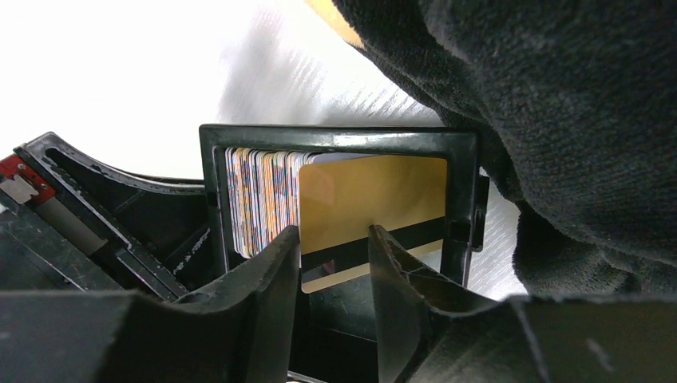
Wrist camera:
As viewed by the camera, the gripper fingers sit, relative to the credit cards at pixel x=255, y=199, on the right.
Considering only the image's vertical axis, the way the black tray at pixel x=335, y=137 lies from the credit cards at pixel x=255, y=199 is up.
